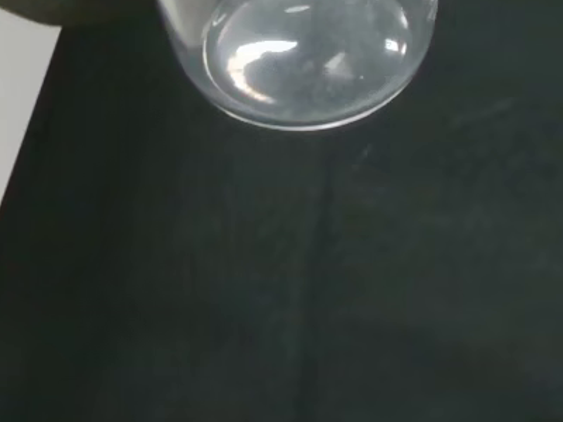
[request] What's the distance between the spot at pixel (145, 379) and the spot at pixel (178, 82)?
a. 85 mm
b. 49 mm
c. 16 mm
d. 28 mm
[reply] a.
[request] Which lies at the greater depth: the spot at pixel (182, 383) or the spot at pixel (178, 82)?
a. the spot at pixel (182, 383)
b. the spot at pixel (178, 82)
[reply] b.
[request] Given the spot at pixel (408, 82) and the spot at pixel (503, 403), return the one farther from the camera.
a. the spot at pixel (408, 82)
b. the spot at pixel (503, 403)
[reply] a.
[request] Depth to the spot at pixel (269, 175), please.
a. 374 mm
b. 218 mm
[reply] b.
[request] Give me the depth of the spot at pixel (145, 379).
a. 187 mm
b. 115 mm
[reply] a.
